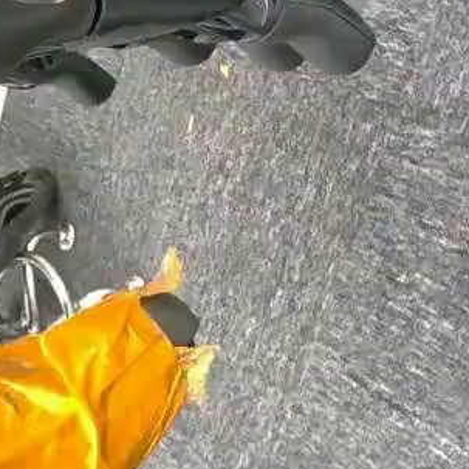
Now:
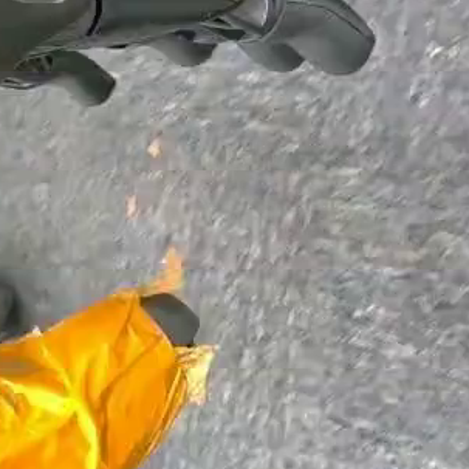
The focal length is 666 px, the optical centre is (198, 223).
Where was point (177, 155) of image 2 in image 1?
[246, 83]
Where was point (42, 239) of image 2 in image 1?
[93, 139]
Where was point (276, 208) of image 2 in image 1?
[339, 155]
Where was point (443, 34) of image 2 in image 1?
out of view
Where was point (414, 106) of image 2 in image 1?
out of view
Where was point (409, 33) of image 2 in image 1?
out of view
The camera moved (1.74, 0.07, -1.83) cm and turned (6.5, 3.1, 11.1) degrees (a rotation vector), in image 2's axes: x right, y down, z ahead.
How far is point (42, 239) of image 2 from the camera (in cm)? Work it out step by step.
Same point in image 1: (93, 139)
Lens distortion: small
With the camera's turn undone = (93, 139) rotated by (-6.5, -3.1, -11.1) degrees = (50, 239)
Shift in x = 50 - 42 = 8 px, too small to triangulate
Depth by eye ~ 102.9 cm
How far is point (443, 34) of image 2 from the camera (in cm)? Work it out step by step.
Same point in image 1: out of view, so can't triangulate
Depth by eye ~ 58.3 cm
